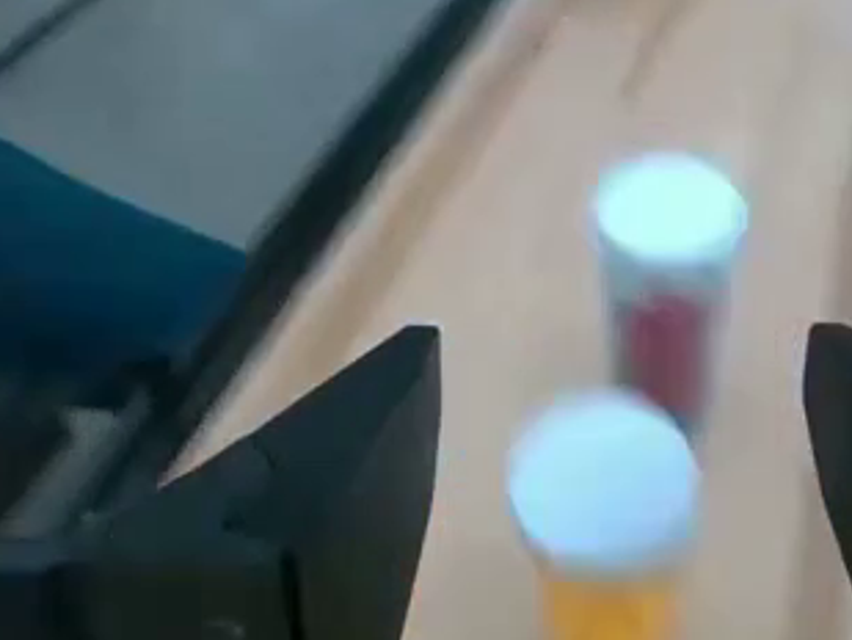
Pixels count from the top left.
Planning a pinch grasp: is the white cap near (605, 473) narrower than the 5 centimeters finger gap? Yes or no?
yes

